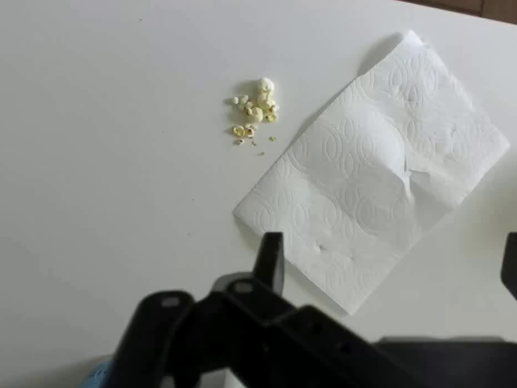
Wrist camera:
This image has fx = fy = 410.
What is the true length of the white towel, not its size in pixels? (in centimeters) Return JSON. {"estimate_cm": 27.5}
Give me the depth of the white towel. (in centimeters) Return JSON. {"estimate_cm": 44.8}
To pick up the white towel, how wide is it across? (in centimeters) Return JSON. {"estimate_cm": 18.1}
